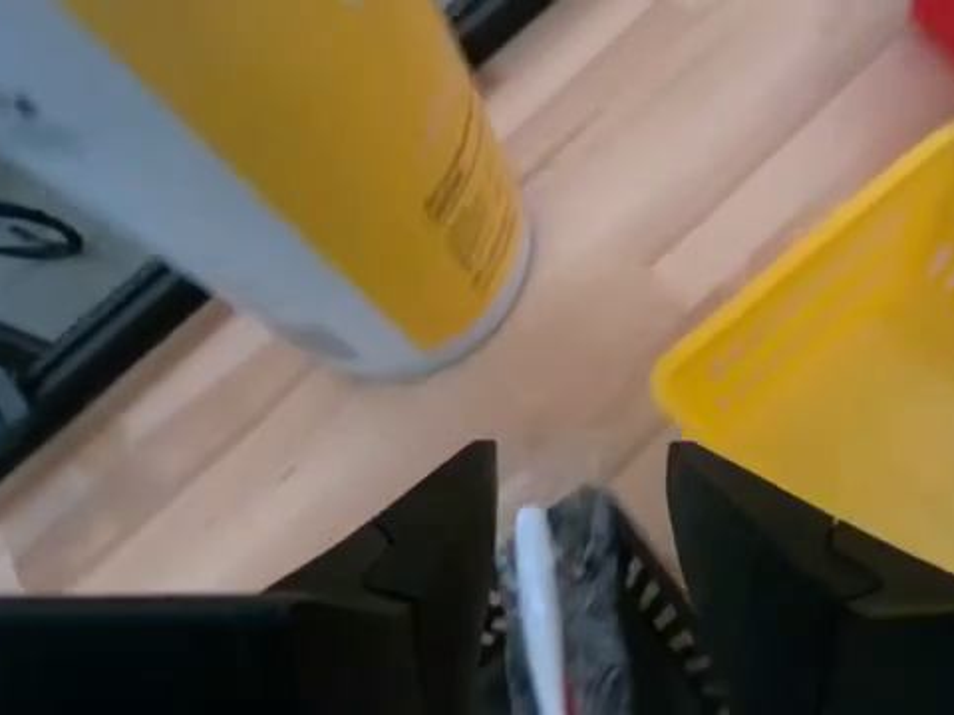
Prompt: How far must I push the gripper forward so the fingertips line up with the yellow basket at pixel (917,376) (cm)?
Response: 9.2 centimeters or so.

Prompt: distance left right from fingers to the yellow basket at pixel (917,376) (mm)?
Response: 112 millimeters to the right, roughly.

